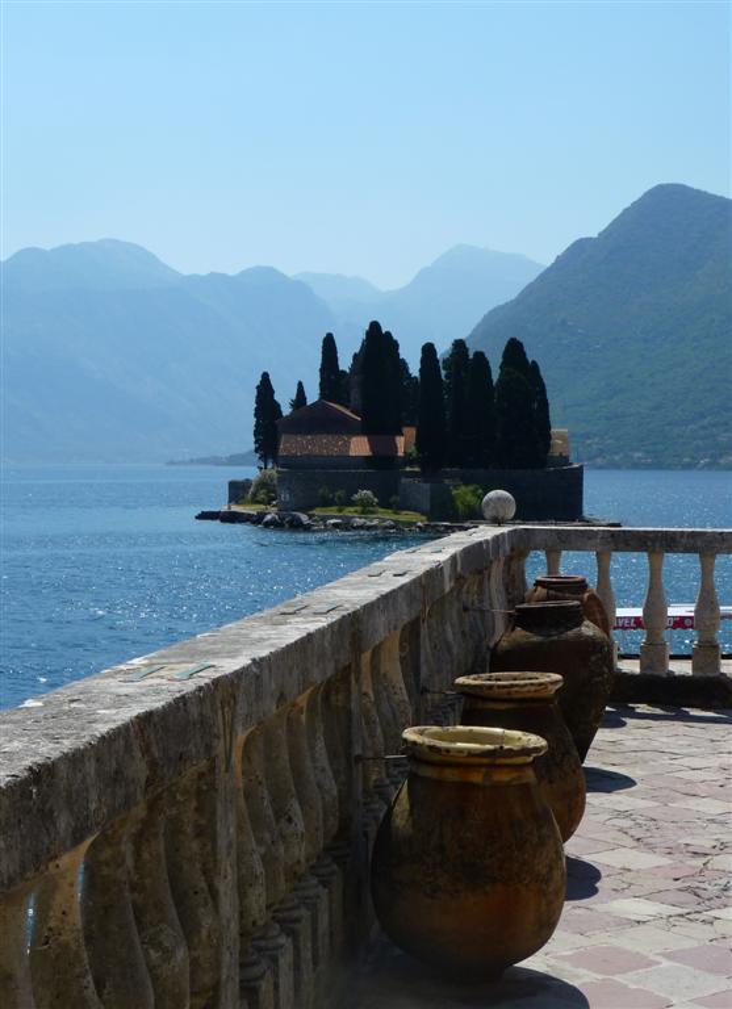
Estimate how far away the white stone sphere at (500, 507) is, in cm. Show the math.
Edge pixels: (480, 506), (516, 506)
Real size ≈ 24.2 cm
Size in pixels = 516 − 480 = 36 px
Focal length ≈ 1480 px
Distance from the camera = focal length × real size / size in pixels = 1480 × 24.2 / 36 = 994.9 cm
